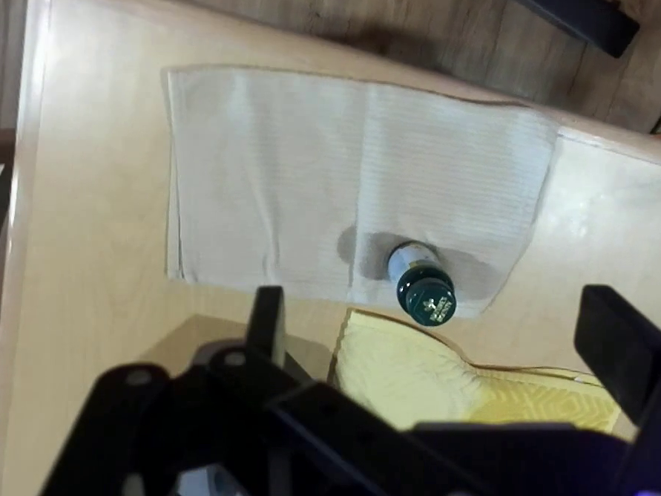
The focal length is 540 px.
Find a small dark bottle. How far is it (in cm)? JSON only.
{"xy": [420, 277], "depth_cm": 46.1}
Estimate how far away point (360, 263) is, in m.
0.543
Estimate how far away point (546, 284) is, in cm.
56.3
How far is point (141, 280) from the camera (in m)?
0.559
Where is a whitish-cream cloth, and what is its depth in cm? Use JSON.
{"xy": [334, 168], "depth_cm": 51.6}
